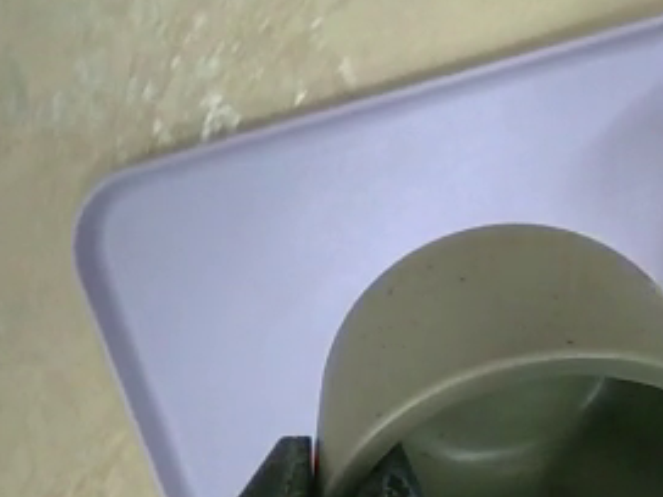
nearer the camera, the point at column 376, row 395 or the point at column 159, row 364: the point at column 376, row 395
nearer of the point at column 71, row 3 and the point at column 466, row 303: the point at column 466, row 303
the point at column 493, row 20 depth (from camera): 312 millimeters
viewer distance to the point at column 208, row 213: 353 millimeters
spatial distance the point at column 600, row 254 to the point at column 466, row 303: 26 millimeters
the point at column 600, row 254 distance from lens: 141 millimeters
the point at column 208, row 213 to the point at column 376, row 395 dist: 239 millimeters
